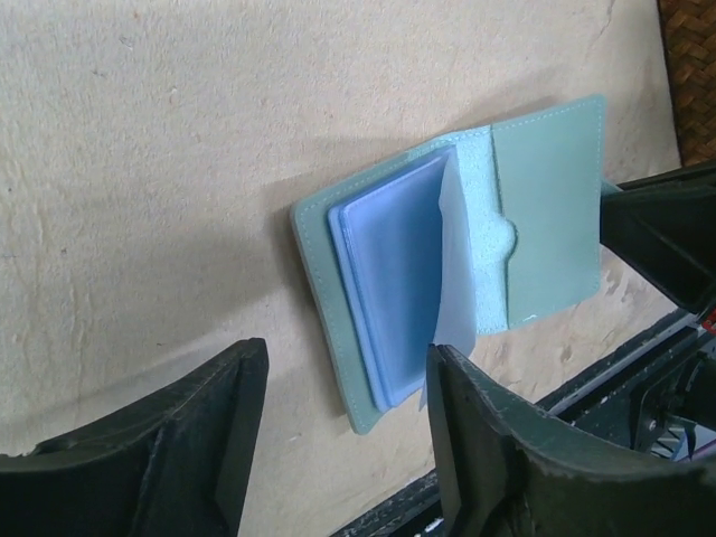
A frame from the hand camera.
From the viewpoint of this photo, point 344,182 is 0.178 metres away.
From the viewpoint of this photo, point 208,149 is 0.149 metres away.
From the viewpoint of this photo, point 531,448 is 0.069 metres away.
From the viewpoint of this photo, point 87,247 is 0.136 metres away.
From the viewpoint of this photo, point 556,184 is 0.221 metres away.
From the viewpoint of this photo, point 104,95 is 0.130 metres away.
